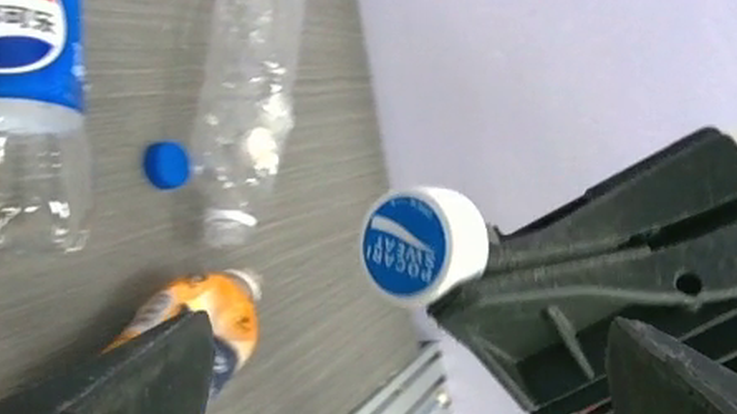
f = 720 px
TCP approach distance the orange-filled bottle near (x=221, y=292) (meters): 0.180
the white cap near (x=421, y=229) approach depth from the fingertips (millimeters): 30
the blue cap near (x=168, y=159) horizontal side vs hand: left
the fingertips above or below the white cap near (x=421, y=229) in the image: below
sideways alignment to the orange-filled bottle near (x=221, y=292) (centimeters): left 11.8
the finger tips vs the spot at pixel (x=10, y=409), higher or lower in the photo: higher
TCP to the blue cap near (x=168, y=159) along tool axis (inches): 9.8
